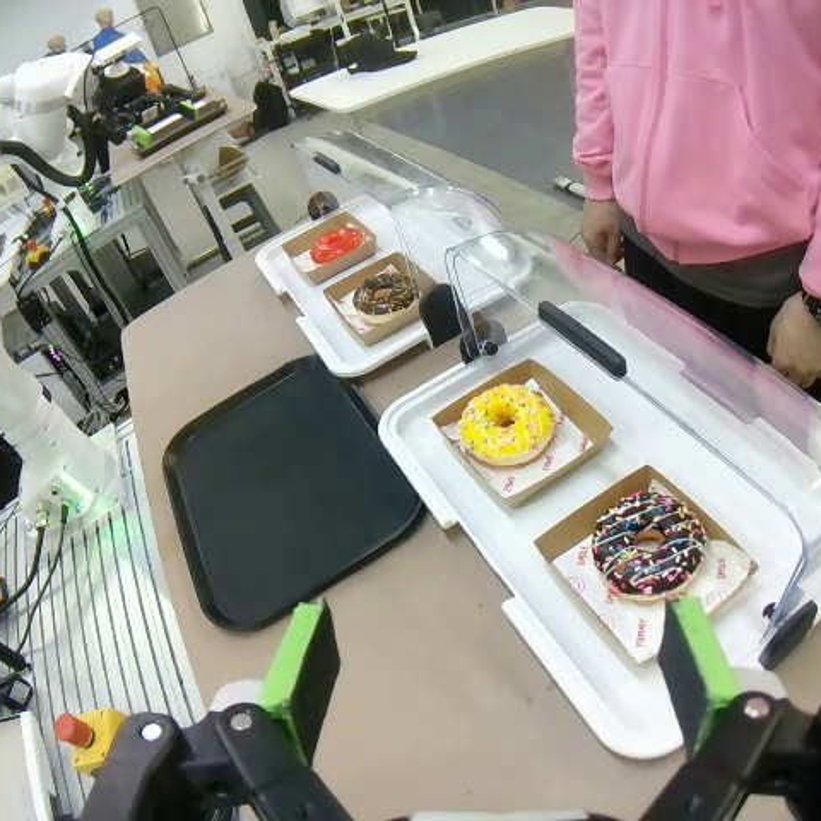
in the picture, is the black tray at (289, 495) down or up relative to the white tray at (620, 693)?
Up.
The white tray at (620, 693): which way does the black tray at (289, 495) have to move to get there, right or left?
Right.
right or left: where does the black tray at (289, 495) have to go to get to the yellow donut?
Right.
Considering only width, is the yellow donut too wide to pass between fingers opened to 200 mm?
No.
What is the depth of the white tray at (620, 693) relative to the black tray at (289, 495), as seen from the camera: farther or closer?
Closer.
